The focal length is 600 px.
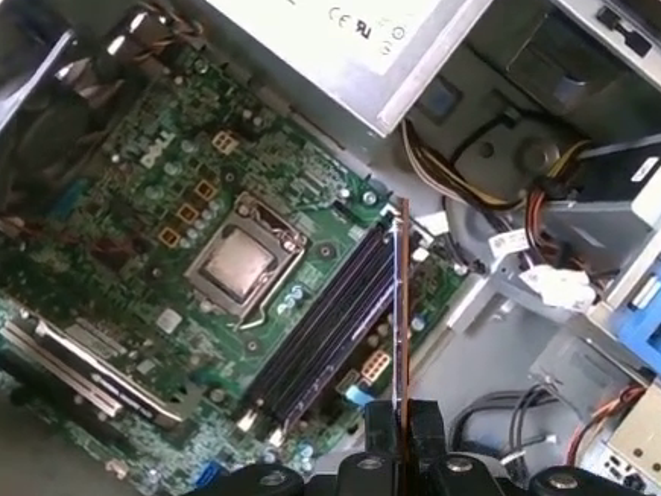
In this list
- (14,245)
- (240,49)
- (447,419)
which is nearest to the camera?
(240,49)

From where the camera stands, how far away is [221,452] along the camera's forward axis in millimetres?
386

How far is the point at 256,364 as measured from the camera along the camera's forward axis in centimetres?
38.2

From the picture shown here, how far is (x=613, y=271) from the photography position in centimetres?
34.2

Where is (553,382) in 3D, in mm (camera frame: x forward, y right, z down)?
(337, 127, 76)

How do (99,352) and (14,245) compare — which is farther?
(14,245)

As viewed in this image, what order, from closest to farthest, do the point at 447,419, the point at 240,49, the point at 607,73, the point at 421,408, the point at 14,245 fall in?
the point at 421,408
the point at 607,73
the point at 240,49
the point at 14,245
the point at 447,419

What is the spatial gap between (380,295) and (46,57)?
0.217m

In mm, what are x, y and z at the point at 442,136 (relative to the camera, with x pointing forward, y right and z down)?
(379, 72, -71)

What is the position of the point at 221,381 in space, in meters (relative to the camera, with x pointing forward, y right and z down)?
(0.383, -0.069, 0.084)

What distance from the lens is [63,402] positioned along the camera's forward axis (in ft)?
1.245

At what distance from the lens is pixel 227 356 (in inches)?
15.03

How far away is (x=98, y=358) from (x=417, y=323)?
183mm

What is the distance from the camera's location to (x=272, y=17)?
0.229m

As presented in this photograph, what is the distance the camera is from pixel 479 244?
0.385 metres

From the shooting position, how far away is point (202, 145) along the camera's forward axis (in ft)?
1.225

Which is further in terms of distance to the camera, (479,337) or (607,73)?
(479,337)

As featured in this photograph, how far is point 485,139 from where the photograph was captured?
0.380 meters

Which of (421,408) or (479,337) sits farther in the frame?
(479,337)

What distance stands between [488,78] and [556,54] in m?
0.153

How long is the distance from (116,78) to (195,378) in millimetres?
178

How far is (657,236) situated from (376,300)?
0.579 ft

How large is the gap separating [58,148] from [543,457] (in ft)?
1.145
